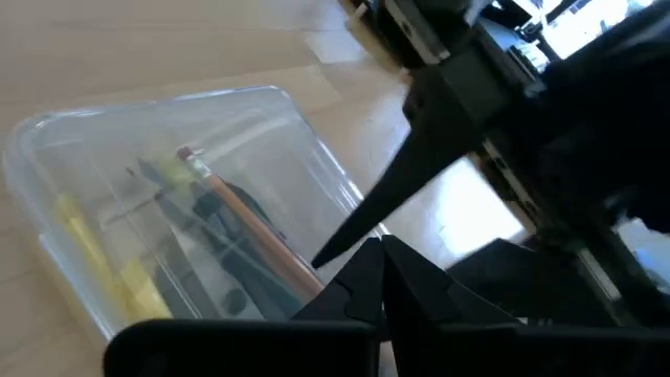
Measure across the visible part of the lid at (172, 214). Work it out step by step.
Actual size ≈ 19.5 cm
Endpoints: (39, 230), (358, 192)
Apparent size = √((358 - 39)² + (230 - 192)²) = 321 px
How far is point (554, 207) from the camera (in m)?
0.123
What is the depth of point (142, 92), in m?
0.197
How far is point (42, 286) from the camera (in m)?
0.125
